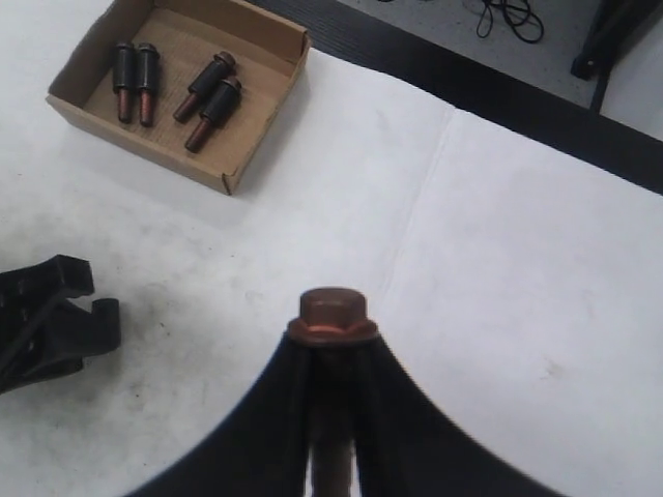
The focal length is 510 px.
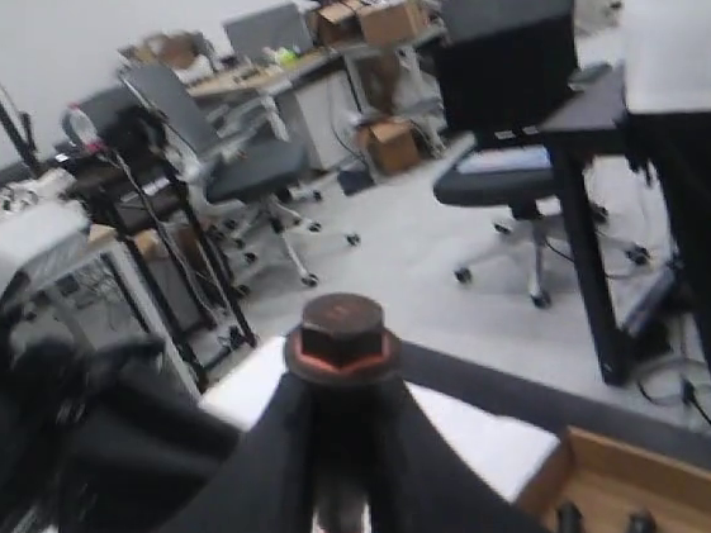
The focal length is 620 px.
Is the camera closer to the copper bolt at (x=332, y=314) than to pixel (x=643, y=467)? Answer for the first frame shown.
yep
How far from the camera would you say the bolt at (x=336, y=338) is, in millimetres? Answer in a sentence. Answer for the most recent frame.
The image puts the bolt at (x=336, y=338) at a depth of 98 mm.
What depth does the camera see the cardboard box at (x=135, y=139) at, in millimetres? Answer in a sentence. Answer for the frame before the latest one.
Along the camera's viewing axis, the cardboard box at (x=135, y=139) is 385 mm out.
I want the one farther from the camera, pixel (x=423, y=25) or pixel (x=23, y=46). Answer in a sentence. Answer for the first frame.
Comparing pixel (x=423, y=25) with pixel (x=23, y=46), the object at greater depth is pixel (x=423, y=25).
